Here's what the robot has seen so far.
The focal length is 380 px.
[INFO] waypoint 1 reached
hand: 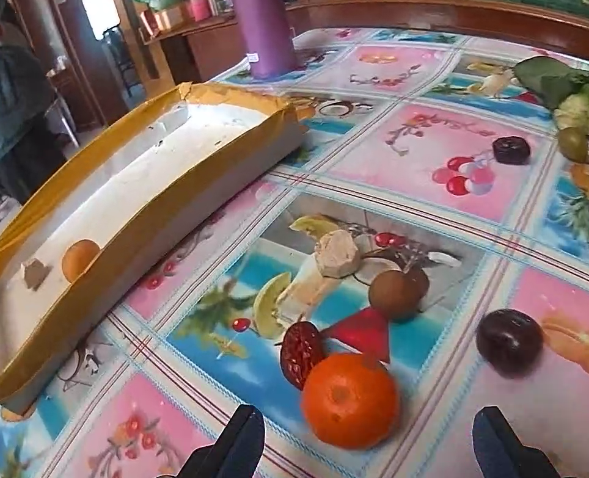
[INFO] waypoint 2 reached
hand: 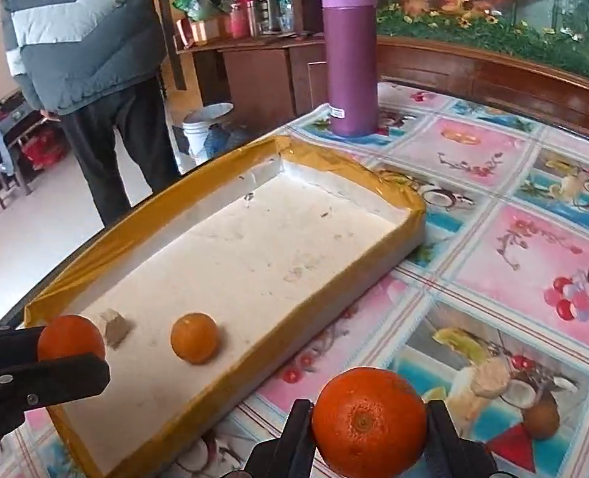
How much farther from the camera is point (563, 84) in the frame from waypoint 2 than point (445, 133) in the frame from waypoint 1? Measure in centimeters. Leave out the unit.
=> 59.6
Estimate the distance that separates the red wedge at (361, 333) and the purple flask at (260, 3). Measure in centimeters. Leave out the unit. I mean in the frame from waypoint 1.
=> 42.8
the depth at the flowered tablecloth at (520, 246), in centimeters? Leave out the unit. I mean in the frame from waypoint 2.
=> 27.5
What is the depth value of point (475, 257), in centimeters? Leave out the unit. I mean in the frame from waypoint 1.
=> 17.6
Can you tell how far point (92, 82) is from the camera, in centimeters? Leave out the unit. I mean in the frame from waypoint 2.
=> 103.9
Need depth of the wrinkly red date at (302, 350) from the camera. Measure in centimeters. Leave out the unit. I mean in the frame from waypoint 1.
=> 14.7
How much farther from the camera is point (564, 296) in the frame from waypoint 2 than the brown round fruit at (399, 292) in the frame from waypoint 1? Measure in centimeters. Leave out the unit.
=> 7.5
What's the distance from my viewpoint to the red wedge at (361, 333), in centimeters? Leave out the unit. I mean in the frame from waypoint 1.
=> 16.2
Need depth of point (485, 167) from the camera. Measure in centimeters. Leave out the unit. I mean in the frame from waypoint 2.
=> 38.3
